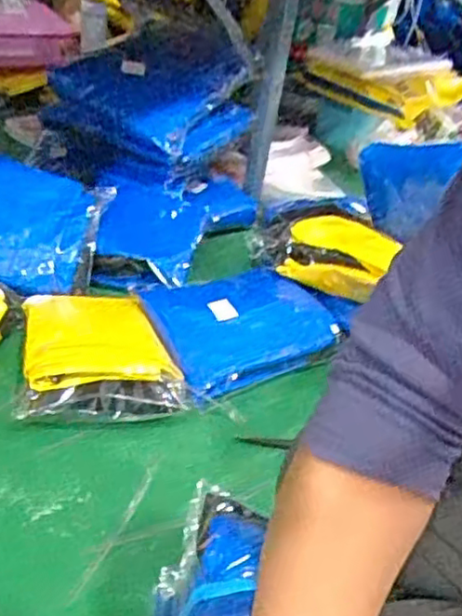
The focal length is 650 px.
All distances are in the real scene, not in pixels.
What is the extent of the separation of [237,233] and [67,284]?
43.7 cm

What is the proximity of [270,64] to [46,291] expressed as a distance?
676 millimetres

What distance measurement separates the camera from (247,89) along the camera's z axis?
4.566 feet

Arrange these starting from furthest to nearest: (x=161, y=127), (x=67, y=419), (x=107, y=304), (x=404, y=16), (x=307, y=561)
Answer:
1. (x=404, y=16)
2. (x=161, y=127)
3. (x=107, y=304)
4. (x=67, y=419)
5. (x=307, y=561)

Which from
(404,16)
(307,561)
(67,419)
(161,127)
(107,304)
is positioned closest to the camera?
(307,561)

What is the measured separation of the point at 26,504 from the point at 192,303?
0.402 m

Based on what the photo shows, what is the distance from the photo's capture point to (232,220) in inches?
52.70

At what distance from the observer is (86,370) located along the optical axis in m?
0.804

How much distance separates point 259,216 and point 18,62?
800 mm

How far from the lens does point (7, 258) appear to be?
97.2 centimetres

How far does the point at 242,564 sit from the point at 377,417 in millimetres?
210

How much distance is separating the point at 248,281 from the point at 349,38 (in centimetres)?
128.7

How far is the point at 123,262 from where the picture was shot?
1.100 meters

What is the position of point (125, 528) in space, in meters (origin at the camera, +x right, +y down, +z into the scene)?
(-0.118, 0.247, 0.691)

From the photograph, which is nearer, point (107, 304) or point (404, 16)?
point (107, 304)

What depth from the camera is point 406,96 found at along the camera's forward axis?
189.5cm

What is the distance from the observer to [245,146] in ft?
4.624

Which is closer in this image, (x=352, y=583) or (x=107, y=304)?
(x=352, y=583)

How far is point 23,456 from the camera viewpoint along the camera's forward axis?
76.2 centimetres

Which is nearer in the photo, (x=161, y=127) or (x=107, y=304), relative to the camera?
(x=107, y=304)

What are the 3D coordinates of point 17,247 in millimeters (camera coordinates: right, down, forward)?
(-316, -83, 975)

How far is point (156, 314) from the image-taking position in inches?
37.45

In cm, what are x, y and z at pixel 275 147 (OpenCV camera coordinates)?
(8.5, -32.0, 155.4)
